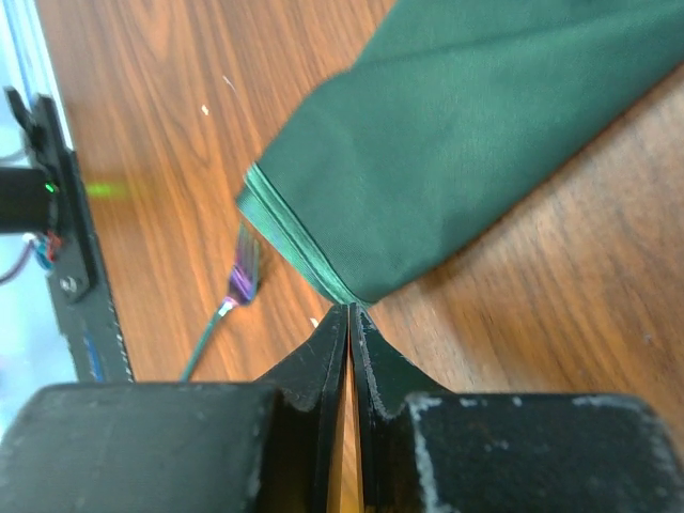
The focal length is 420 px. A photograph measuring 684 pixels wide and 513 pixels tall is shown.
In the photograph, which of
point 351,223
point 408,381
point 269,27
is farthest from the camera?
point 269,27

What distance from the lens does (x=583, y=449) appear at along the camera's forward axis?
3.1cm

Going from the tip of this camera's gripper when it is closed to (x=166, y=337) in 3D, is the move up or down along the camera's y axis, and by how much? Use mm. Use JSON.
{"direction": "down", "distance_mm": 38}

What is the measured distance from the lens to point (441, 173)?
0.141 m

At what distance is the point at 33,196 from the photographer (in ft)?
1.215

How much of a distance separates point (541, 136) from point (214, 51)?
0.204 metres

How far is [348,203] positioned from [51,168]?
36.9cm

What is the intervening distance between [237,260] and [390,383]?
0.186 metres

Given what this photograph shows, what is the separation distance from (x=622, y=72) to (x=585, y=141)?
0.069 feet

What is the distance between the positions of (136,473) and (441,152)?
0.425 ft

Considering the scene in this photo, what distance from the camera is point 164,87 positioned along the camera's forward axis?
0.933ft

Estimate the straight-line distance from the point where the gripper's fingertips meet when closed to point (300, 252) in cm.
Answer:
3.2

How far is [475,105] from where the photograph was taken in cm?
13.0

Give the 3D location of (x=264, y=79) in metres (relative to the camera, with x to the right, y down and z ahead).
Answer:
(-0.046, -0.098, 0.223)

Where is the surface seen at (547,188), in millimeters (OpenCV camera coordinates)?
(67, -25, 142)

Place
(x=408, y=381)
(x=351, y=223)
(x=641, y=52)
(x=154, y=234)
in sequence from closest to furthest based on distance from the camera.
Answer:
(x=408, y=381) → (x=641, y=52) → (x=351, y=223) → (x=154, y=234)

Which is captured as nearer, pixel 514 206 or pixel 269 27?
pixel 514 206

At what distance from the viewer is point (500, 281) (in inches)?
6.13

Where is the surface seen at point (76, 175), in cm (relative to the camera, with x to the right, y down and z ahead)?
(-25.5, -8.1, 38.7)

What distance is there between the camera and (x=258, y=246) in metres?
0.238

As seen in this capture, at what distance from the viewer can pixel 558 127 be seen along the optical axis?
0.122 meters

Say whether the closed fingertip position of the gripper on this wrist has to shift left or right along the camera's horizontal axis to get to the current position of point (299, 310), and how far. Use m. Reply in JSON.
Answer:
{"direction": "left", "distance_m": 0.025}

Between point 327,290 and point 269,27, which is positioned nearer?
point 327,290

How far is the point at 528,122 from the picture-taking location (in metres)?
0.124

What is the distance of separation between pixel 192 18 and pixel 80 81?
18.0 cm

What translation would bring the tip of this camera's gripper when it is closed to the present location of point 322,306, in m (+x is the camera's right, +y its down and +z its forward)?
(-0.013, 0.004, 0.063)

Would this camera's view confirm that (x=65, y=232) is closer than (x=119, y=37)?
No
